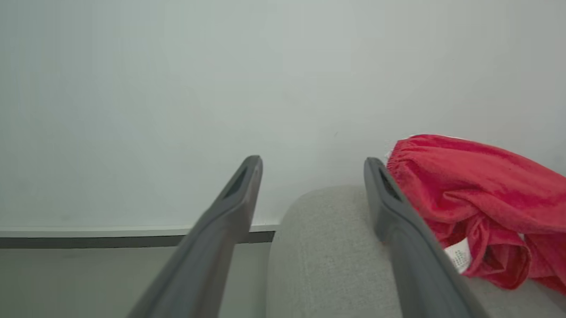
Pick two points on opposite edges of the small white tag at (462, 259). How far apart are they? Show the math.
Real size: about 2.5 cm
Opposite edges: (455, 244), (467, 268)
Size in pixels = sqrt((467 - 455)^2 + (268 - 244)^2) = 27 px
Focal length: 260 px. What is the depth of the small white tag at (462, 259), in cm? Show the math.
Depth = focal length * real size / size in pixels = 260 * 2.5 / 27 = 24.1 cm
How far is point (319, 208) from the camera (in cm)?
39.6
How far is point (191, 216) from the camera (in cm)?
68.5
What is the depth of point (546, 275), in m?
0.25
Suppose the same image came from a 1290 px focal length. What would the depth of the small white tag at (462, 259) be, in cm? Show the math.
Depth = focal length * real size / size in pixels = 1290 * 2.5 / 27 = 119.4 cm
